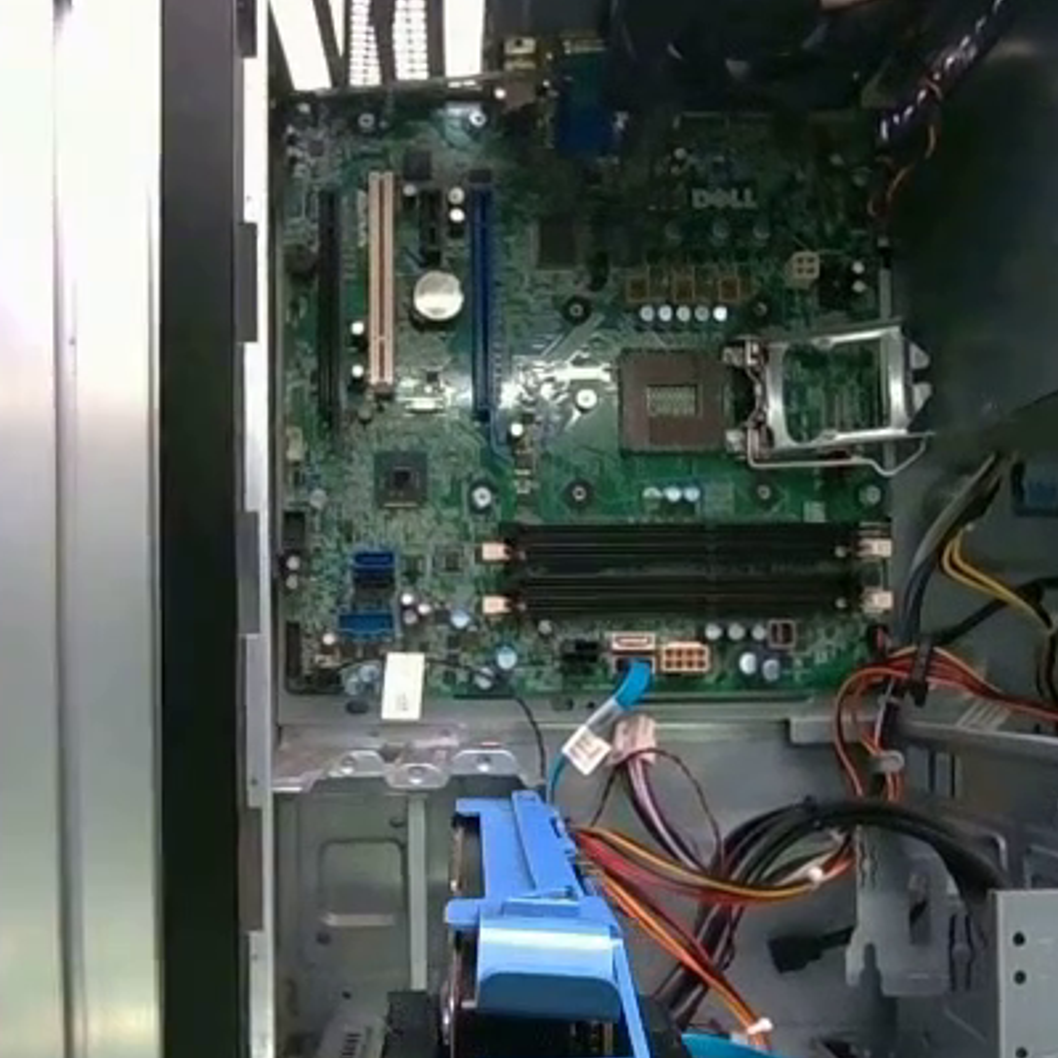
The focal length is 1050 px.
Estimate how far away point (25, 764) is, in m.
0.438
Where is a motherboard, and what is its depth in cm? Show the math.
Pixel: (555, 468)
Endpoints: (580, 62), (585, 690)
Size in pixels = sqrt((585 - 580)^2 + (690 - 62)^2) = 628 px
Real size: about 24.1 cm
Depth = focal length * real size / size in pixels = 1050 * 24.1 / 628 = 40.3 cm
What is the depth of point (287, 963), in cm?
43.1
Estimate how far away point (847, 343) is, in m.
0.423
